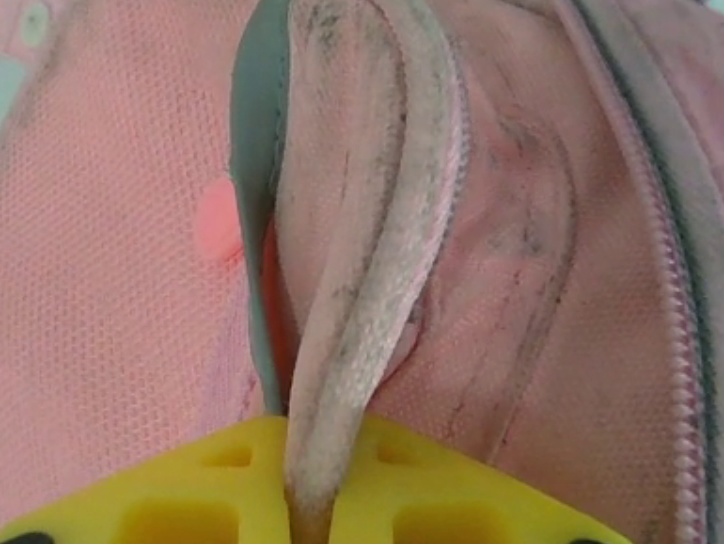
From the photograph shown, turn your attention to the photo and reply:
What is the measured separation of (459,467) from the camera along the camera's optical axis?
0.260ft

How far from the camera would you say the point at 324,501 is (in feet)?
0.236

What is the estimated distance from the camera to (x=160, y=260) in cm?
11.8

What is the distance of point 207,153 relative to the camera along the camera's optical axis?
0.114 metres

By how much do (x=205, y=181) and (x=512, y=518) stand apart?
7.0 cm

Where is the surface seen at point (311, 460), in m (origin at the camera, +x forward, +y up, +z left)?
(0.074, -0.019, 0.005)

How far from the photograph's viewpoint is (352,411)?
2.92 inches

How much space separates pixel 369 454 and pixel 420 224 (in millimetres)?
26

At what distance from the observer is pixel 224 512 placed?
0.232 feet

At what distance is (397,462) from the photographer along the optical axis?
8.0cm

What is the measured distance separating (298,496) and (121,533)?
0.017 m

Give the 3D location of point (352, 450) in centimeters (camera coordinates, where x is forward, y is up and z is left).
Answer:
(8.3, -2.0, 0.1)

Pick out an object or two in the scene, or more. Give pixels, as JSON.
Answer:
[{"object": "pink backpack", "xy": [79, 309]}]

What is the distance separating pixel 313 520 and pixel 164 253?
0.192ft

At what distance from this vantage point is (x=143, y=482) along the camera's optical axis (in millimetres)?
73
